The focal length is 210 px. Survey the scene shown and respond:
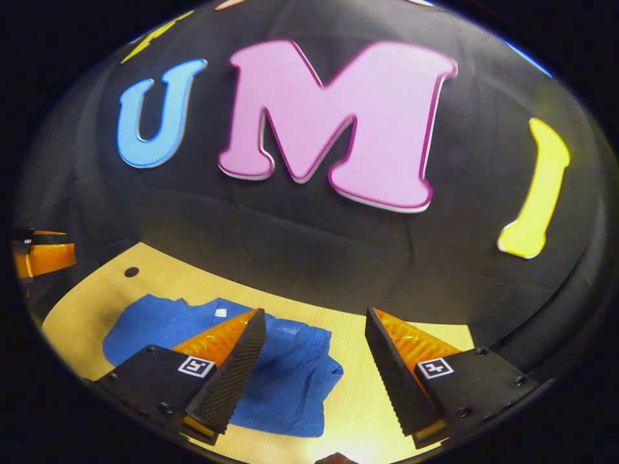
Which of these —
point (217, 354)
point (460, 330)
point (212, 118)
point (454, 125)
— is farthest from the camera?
point (460, 330)

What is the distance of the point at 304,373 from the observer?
0.954 feet

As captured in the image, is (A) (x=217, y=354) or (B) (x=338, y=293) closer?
(A) (x=217, y=354)

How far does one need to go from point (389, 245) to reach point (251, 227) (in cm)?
27.2

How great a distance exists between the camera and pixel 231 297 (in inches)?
18.65

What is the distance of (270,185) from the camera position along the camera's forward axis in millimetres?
352

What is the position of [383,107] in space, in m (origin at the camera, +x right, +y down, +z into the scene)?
(0.107, -0.211, 0.241)

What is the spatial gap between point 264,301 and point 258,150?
1.273 ft

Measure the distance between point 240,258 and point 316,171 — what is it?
29.0cm

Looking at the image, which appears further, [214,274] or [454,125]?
[214,274]

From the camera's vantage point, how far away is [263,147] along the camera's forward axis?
317 mm

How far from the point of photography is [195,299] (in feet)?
1.439

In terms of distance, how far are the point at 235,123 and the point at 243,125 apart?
2.0 centimetres

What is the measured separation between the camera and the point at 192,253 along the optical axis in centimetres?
51.2

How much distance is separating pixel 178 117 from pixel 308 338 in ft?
1.990

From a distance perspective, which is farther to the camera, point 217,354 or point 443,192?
point 443,192

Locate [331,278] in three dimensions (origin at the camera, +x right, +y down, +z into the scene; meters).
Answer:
(0.047, 0.113, 0.429)

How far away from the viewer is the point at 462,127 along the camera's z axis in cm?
21.8

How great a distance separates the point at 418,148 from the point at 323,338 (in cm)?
43.9

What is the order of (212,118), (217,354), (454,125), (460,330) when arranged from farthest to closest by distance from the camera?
(460,330), (212,118), (454,125), (217,354)

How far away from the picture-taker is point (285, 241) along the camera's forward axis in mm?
407

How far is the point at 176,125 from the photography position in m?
0.325

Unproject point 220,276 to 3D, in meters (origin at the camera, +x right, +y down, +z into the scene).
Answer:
(-0.249, 0.141, 0.531)
